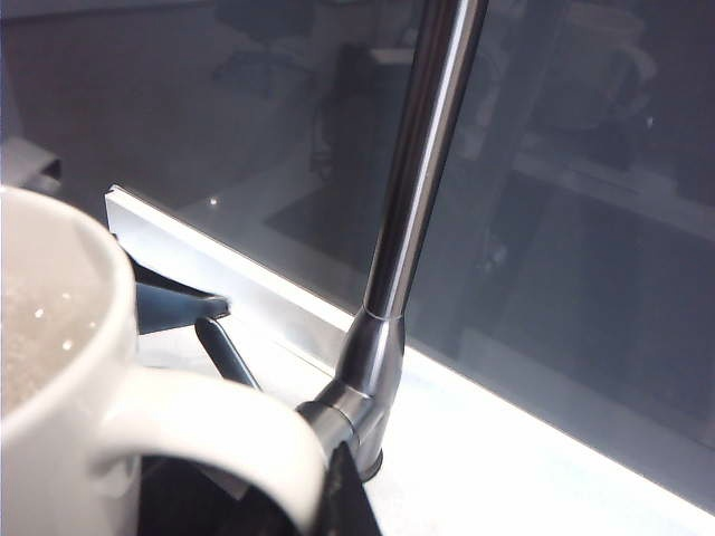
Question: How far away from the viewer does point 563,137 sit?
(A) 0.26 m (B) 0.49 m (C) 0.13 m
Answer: (A)

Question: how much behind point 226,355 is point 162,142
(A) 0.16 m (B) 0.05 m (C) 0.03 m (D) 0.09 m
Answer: (A)

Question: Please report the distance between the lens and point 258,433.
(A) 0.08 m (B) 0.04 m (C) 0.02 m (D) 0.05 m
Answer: (A)

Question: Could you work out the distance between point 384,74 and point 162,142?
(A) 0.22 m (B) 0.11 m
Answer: (A)

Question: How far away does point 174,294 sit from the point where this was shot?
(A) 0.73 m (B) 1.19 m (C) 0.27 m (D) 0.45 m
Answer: (C)

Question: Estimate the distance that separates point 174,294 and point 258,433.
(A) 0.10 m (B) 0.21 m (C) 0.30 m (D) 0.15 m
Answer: (B)

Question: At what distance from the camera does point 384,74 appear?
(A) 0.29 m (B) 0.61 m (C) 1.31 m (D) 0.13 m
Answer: (A)

